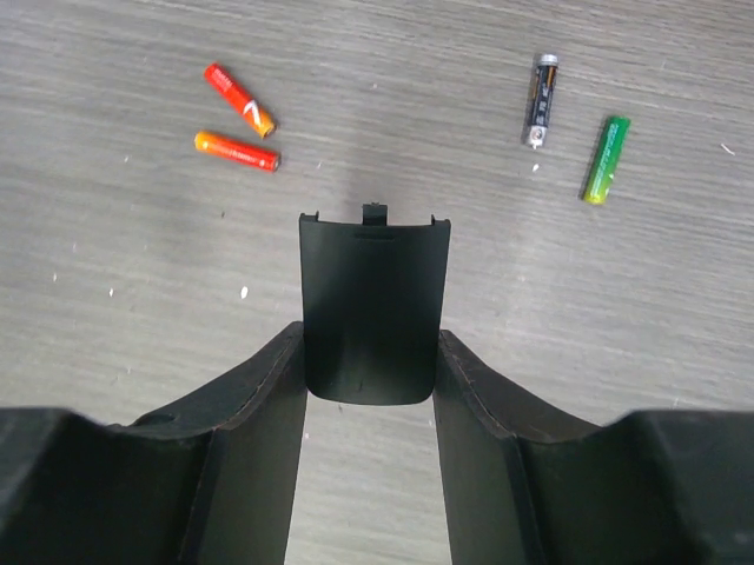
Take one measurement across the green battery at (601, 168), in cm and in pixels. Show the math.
Actual span ≈ 4.3 cm
Edge pixels: (591, 202), (619, 116)
Span in pixels = sqrt((619 - 591)^2 + (202 - 116)^2) = 90 px
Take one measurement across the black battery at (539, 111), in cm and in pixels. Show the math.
Actual span ≈ 4.3 cm
Edge pixels: (534, 147), (548, 54)
Span in pixels = sqrt((548 - 534)^2 + (147 - 54)^2) = 94 px
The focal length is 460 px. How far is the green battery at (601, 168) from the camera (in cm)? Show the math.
Depth = focal length * actual span / span in pixels = 460 * 4.3 / 90 = 22.0 cm
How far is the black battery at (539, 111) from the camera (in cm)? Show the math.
Depth = focal length * actual span / span in pixels = 460 * 4.3 / 94 = 21.0 cm
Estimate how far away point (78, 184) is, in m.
0.254
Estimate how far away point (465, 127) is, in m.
0.235
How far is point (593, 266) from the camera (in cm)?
24.8
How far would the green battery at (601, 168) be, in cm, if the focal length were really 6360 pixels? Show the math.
Depth = focal length * actual span / span in pixels = 6360 * 4.3 / 90 = 303.9 cm
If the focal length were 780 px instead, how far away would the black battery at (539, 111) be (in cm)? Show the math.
Depth = focal length * actual span / span in pixels = 780 * 4.3 / 94 = 35.7 cm
